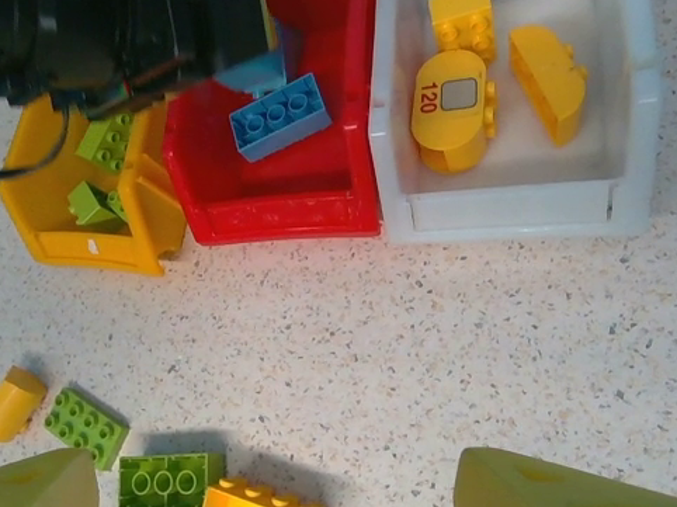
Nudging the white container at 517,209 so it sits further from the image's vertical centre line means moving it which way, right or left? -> Right.
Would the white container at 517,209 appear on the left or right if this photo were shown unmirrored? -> Right.
